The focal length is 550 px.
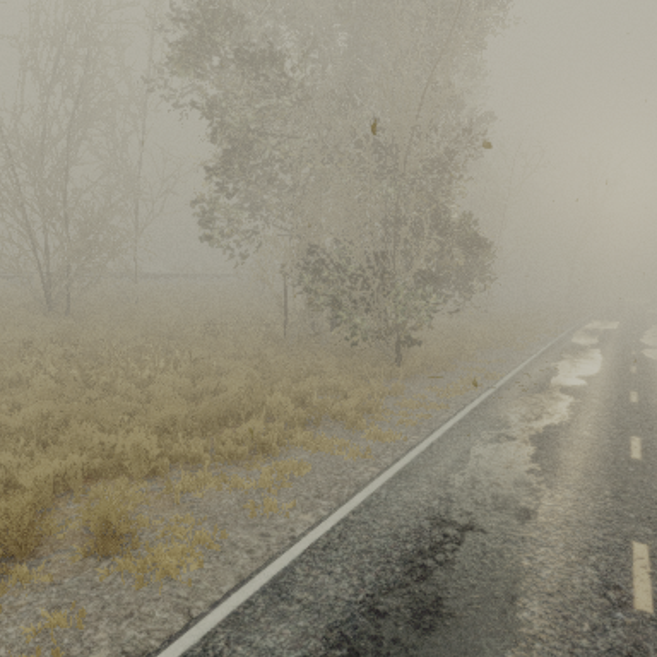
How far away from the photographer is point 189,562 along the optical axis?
6180mm

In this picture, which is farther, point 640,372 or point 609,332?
point 609,332

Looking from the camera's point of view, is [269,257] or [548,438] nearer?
[548,438]

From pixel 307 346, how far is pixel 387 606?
44.4 ft

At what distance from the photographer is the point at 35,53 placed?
21.3 metres

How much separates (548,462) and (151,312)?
20.1 m

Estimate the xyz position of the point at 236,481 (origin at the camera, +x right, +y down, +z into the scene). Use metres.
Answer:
(-1.29, 2.27, 8.16)

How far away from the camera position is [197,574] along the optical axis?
235 inches

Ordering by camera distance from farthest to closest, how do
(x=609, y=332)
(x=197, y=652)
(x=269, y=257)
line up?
(x=269, y=257)
(x=609, y=332)
(x=197, y=652)

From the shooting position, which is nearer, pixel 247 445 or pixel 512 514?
pixel 512 514

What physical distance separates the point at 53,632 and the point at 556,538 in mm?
5350

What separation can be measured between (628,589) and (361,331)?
10926 millimetres

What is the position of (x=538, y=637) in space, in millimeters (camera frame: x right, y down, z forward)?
(1878, 2767, 4555)

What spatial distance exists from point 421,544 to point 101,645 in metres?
3.30

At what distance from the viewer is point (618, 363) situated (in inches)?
766

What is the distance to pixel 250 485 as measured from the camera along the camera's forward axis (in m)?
8.12

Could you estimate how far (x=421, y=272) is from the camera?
1774cm

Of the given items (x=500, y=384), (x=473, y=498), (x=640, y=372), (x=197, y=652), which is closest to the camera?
(x=197, y=652)

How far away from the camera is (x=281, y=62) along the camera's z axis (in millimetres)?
15041

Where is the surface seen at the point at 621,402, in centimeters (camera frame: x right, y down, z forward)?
(768, 196, 1332)

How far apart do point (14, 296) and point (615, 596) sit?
1123 inches

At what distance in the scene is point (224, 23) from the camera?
14911 mm
